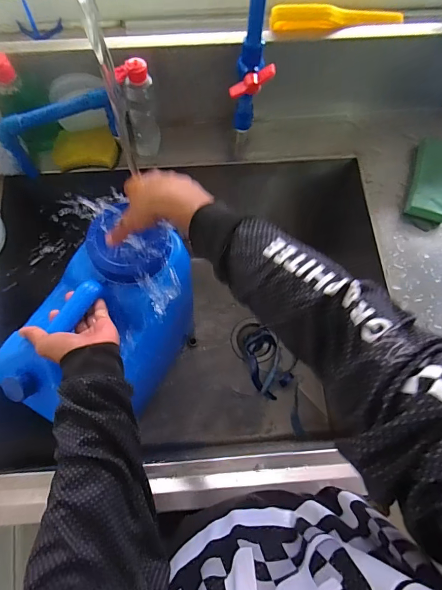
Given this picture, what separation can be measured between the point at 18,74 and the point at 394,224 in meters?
0.608

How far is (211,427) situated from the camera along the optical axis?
870 millimetres

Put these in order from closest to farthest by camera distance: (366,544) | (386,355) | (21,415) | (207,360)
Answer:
(386,355)
(366,544)
(21,415)
(207,360)

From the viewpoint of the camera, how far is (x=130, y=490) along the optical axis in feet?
1.146

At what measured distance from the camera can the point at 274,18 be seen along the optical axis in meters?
0.529

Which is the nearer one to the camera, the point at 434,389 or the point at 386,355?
the point at 434,389

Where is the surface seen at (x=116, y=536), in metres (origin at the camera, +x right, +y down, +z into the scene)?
(-0.091, 0.208, 0.322)

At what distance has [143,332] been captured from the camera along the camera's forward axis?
57.0 centimetres

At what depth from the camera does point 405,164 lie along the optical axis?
678 millimetres

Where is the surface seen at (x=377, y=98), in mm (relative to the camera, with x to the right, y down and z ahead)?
(264, -333, 652)

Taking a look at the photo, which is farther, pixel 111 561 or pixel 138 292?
pixel 138 292

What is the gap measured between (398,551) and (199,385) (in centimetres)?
65.4

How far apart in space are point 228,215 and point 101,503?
0.930ft

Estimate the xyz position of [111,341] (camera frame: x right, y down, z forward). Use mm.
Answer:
(-126, 53, 425)

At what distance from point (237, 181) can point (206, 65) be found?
475 mm

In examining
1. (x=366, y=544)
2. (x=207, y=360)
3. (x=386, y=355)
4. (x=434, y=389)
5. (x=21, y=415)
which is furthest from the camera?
(x=207, y=360)

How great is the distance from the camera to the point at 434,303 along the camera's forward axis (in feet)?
1.899

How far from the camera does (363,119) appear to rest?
0.675m

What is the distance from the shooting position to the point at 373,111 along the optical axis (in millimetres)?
664

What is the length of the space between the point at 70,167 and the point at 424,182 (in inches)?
22.87

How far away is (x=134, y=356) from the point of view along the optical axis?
22.19 inches

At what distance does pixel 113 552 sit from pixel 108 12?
0.688m

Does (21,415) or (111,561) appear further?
(21,415)
